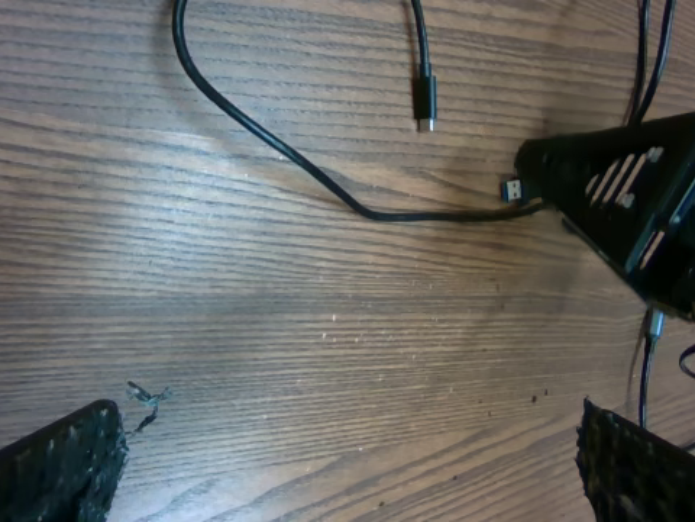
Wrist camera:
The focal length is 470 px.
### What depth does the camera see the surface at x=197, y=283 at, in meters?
I'd say 0.221 m.

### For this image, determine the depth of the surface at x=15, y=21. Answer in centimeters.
It's 18.2 cm away.

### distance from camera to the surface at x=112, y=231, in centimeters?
Its depth is about 20.4 cm.

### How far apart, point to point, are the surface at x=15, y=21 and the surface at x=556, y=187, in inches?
Just about 9.7 in.

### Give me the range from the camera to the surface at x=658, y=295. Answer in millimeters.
Maybe 220 mm.

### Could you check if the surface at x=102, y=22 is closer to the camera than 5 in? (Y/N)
N.

